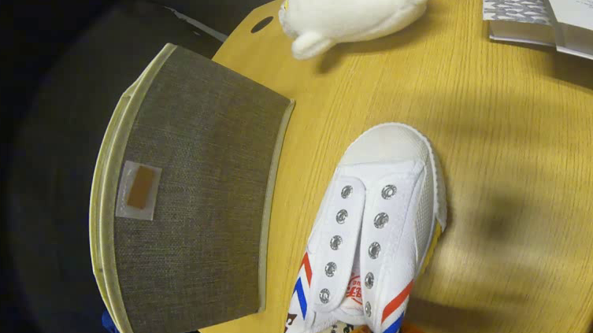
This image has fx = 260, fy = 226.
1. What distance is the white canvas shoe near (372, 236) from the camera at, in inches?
4.9 inches.
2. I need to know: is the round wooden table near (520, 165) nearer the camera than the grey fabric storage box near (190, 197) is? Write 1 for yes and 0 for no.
1
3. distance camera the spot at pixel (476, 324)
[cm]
11.5 centimeters.
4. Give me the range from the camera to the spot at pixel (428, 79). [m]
0.207 meters.
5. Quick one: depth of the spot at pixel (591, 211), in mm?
87 millimeters.
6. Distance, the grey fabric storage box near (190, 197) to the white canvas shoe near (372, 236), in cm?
15.1 centimeters.
